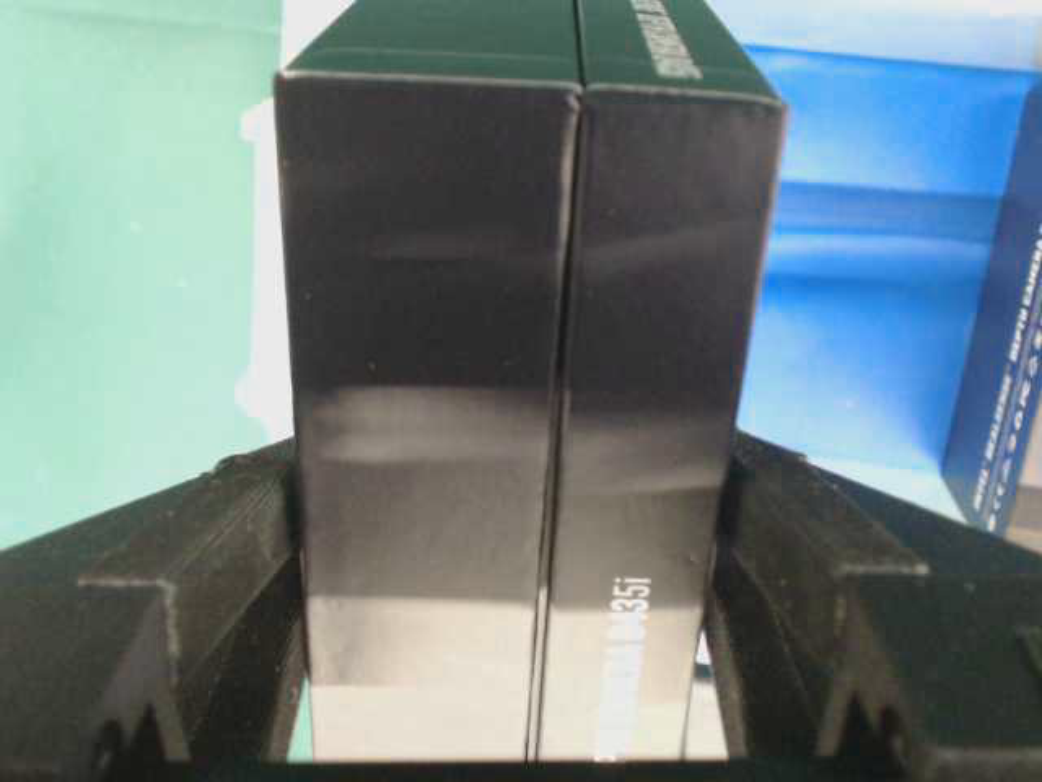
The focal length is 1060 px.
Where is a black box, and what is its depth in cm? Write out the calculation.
Position in the image: (521, 409)
Opposite edges: (293, 380), (741, 380)
Span in the image = 741 - 293 = 448 px
True span ≈ 4.8 cm
Depth = focal length · true span / span in the image = 1060 · 4.8 / 448 = 11.4 cm
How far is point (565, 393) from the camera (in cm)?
11.5
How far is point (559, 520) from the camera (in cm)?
12.3
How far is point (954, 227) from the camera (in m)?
0.38
